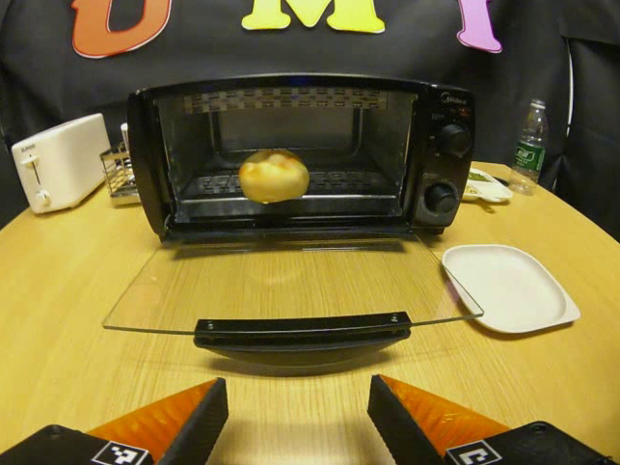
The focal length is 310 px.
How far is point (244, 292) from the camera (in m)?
0.260
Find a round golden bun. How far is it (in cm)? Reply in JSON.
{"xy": [272, 177], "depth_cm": 27.0}
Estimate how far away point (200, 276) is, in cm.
27.8
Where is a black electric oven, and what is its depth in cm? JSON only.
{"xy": [450, 107], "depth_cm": 22.4}
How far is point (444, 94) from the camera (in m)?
0.217
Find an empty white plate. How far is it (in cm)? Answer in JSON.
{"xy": [507, 288], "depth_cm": 25.3}
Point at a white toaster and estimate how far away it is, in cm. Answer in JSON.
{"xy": [63, 160], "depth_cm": 34.9}
